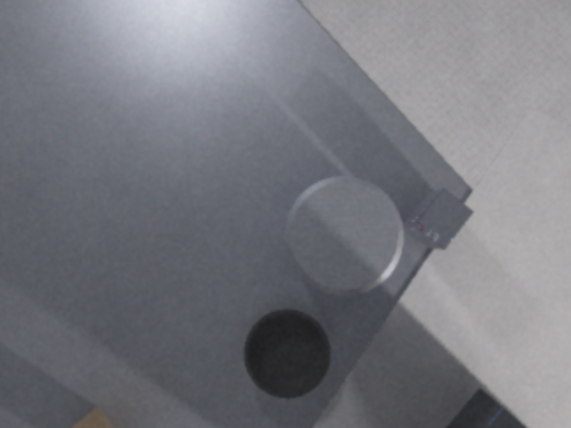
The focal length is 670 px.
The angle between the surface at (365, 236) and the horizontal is 0°.
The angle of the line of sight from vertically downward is 3°.
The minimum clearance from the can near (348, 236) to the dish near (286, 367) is 25 millimetres.
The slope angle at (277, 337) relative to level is 0°.
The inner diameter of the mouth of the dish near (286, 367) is 58 millimetres.
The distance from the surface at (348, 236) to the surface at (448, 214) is 90 millimetres.
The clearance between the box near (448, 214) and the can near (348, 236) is 15 millimetres.
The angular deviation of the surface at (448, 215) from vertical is 90°.
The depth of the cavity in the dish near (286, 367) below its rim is 16 millimetres.
